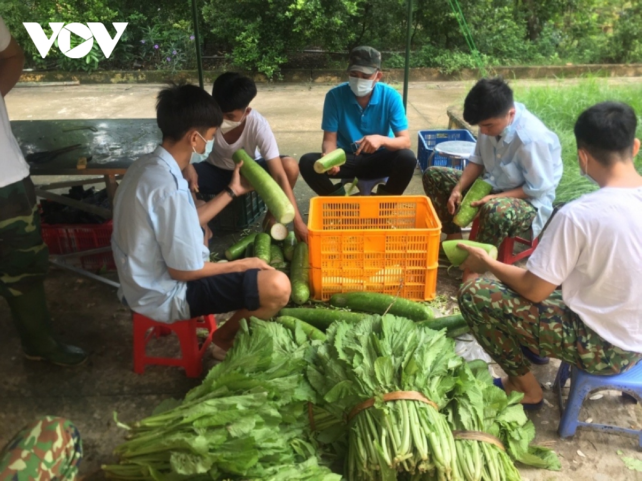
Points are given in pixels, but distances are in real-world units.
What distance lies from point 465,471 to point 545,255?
3.38 ft

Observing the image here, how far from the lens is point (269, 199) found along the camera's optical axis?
150 inches

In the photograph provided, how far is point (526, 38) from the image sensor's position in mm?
13383

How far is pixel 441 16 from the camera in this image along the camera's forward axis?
12273 millimetres

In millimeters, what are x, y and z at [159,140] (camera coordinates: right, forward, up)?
(-1411, 4242, 878)

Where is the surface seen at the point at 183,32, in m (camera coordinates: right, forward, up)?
(-3.65, 12.84, 5.50)

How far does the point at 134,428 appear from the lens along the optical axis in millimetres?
2109

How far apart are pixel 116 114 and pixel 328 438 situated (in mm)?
8875

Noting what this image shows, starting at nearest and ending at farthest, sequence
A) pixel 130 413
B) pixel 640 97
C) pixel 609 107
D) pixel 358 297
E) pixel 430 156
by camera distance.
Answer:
1. pixel 609 107
2. pixel 130 413
3. pixel 358 297
4. pixel 430 156
5. pixel 640 97

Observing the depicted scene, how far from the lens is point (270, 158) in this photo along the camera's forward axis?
4.28 meters

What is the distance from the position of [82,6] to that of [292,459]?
550 inches

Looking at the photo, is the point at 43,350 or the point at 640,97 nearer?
the point at 43,350

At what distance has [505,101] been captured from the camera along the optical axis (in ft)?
11.6

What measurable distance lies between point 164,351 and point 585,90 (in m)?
7.06

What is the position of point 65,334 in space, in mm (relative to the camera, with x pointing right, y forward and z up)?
(-1844, 3492, -680)

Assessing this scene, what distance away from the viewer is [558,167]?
154 inches

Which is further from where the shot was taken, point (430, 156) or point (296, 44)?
point (296, 44)

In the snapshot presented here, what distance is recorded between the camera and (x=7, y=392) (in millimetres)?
2973

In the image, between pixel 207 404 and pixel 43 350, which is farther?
pixel 43 350

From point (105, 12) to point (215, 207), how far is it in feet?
38.1

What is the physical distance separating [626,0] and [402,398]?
41.9 feet

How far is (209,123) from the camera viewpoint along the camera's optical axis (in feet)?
8.92

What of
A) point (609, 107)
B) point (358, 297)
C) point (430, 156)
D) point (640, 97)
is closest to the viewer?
point (609, 107)
